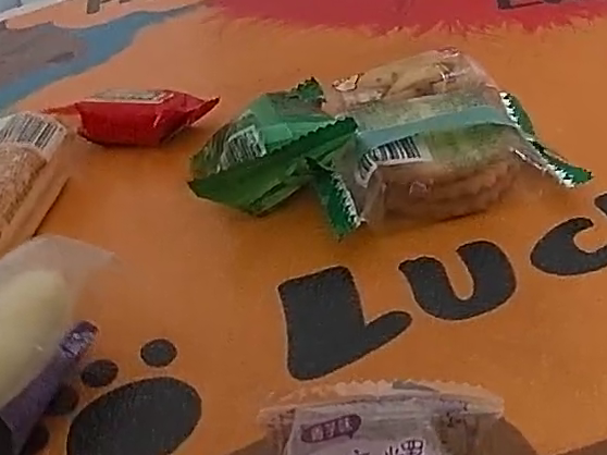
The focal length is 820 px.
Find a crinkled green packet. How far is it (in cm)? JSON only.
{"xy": [256, 162], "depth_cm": 24.7}
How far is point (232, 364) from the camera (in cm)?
21.5
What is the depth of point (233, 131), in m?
0.253
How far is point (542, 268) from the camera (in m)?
0.224
